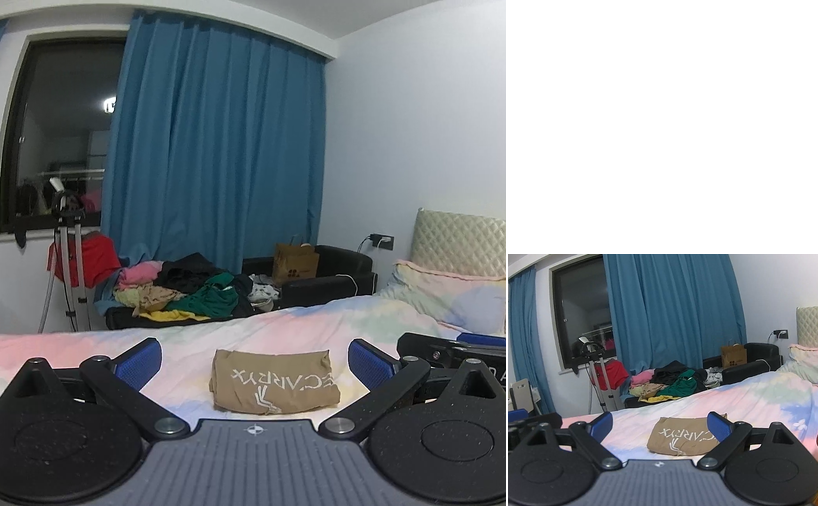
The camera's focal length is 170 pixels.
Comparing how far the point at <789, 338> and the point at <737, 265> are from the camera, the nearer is the point at <789, 338>.
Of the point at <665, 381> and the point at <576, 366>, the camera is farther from the point at <576, 366>.
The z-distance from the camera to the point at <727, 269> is 1.8 m.
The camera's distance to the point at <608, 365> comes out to 1.5 m.
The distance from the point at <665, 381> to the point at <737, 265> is 1.8 m.
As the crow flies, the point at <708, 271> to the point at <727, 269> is 0.3 m.
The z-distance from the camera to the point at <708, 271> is 1.8 m.
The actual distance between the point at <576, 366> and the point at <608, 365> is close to 0.6 m.
